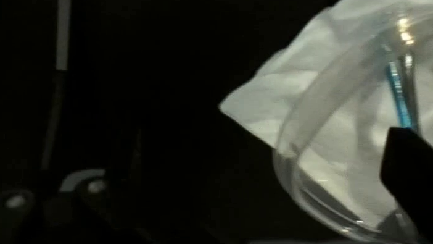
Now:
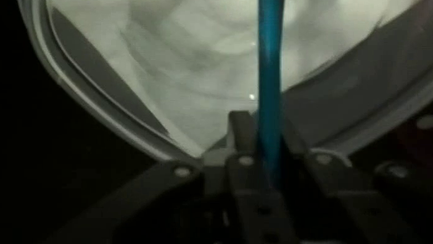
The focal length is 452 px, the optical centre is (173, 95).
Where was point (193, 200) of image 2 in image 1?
on the gripper
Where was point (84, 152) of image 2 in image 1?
[269, 225]
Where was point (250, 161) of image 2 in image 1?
on the gripper
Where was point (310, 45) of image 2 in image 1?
out of view
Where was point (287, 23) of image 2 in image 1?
[426, 119]
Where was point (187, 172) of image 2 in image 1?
on the gripper
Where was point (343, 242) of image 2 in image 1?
on the gripper
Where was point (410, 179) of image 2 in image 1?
on the gripper
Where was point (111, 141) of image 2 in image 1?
[290, 215]
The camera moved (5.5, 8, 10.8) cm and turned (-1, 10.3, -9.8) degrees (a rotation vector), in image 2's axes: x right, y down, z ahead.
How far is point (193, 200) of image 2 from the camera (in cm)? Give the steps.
In image 1: it moves with the camera, so can't triangulate
Depth ≈ 11.8 cm
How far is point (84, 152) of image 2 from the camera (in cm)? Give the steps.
In image 1: (269, 225)
Lens distortion: small
Without the rotation = (269, 225) rotated by (1, -10.3, 9.8) degrees = (164, 222)
Parallax in x = 164 − 84 = 80 px
Pixels from centre = 164 − 173 = -9 px
Depth = (focal length × move right − pixels from centre × move ahead) / parallax = (452 × 5.5 − (-9) × 10.8) / 80 = (2486 − (-97.2)) / 80 = 2583.2 / 80 = 32.3 cm
